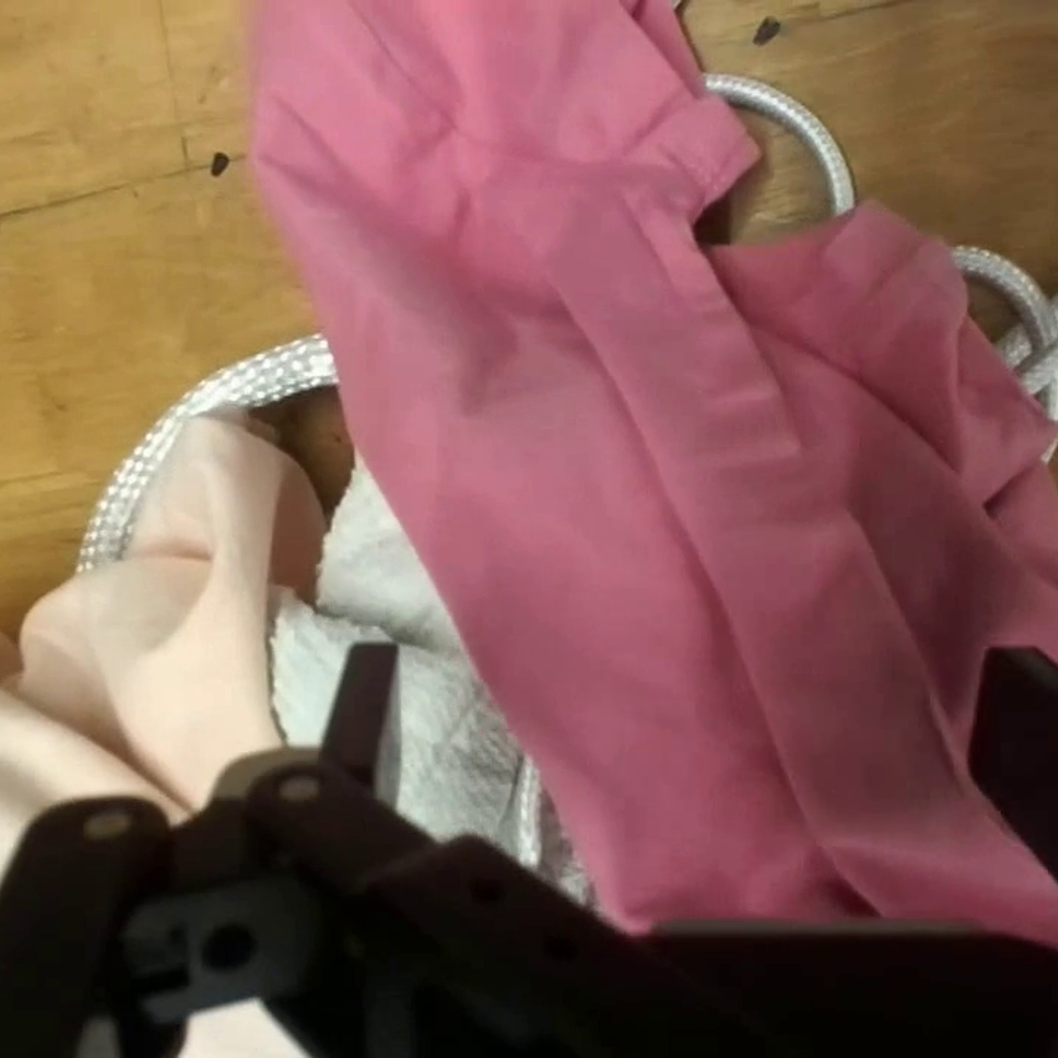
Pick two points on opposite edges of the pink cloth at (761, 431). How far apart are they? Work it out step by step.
Physical size ≈ 11.5 cm
Opposite edges: (446, 601), (970, 319)
Size in the image = √((970 - 446)² + (601 - 319)²) = 595 px
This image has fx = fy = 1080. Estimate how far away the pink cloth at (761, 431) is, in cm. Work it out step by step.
Depth = focal length · physical size / size in the image = 1080 · 11.5 / 595 = 20.9 cm
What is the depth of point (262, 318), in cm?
30.1
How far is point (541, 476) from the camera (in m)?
0.20
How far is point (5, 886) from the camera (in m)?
0.10
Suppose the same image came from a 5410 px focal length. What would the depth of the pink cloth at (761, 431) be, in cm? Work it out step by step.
Depth = focal length · physical size / size in the image = 5410 · 11.5 / 595 = 104.6 cm
